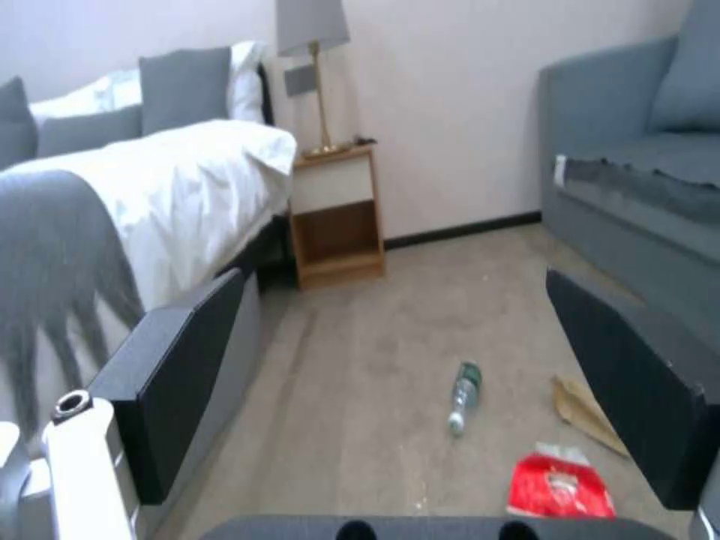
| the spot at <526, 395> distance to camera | 87.6 centimeters |
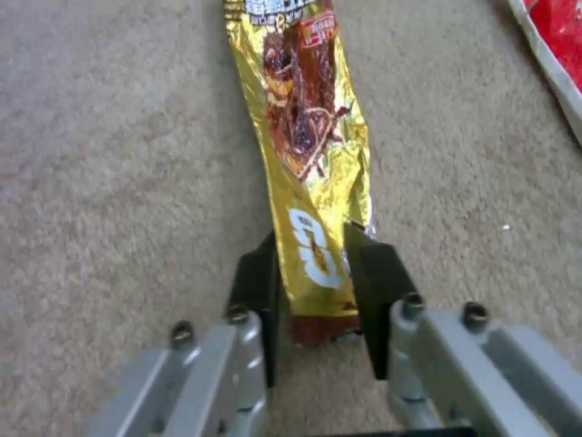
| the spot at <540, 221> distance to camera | 17.4 centimeters |
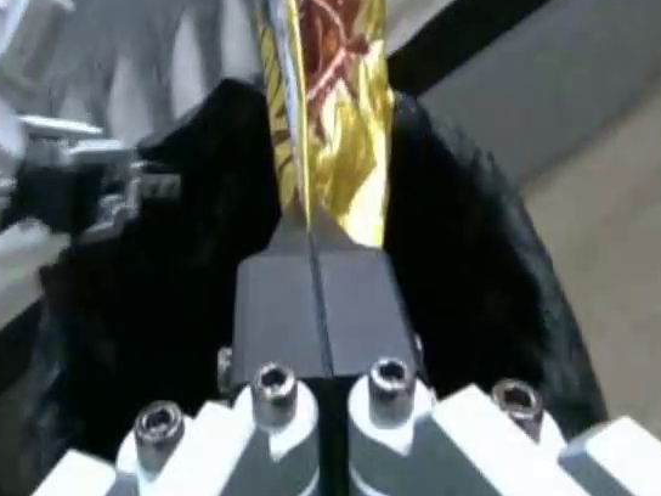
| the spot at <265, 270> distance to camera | 11.5 centimeters |
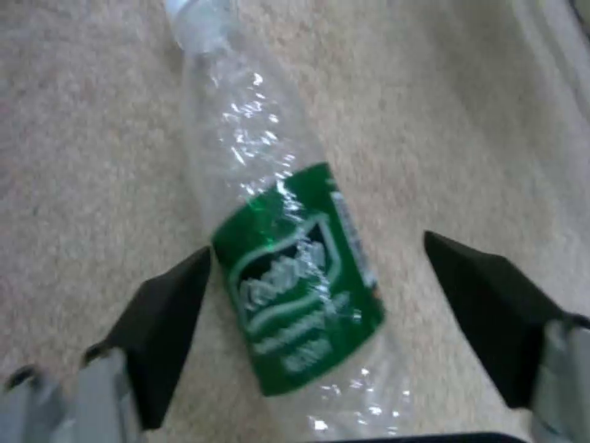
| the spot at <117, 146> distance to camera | 13.5 centimeters |
